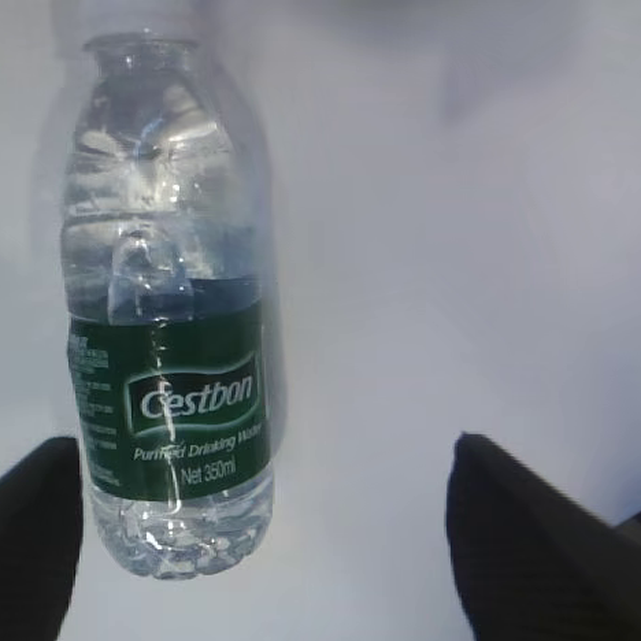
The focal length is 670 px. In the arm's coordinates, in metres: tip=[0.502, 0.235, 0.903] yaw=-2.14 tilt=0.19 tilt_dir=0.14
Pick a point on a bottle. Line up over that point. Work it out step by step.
Bottle: at (170, 286)
Spot straight below the gripper: (302, 316)
Gap right in the picture: about -0.035 m
Gap up in the picture: about 0.021 m
Picture right, in the arm's axes = (cos(yaw), sin(yaw)) = (cos(-2.14), sin(-2.14)) = (-0.539, -0.842)
Picture up, in the arm's axes = (-sin(yaw), cos(yaw)) = (0.842, -0.539)
Move = gap right * picture right + gap up * picture up = -0.035 * (-0.539, -0.842) + 0.021 * (0.842, -0.539) = (0.037, 0.018) m
Target = tip + move = (0.502, 0.235) + (0.037, 0.018) = (0.539, 0.253) m
Length of the move = sqrt(0.037^2 + 0.018^2) = 0.041 m
Lined up already (within 0.02 m)? 0.041 >= 0.02, so no
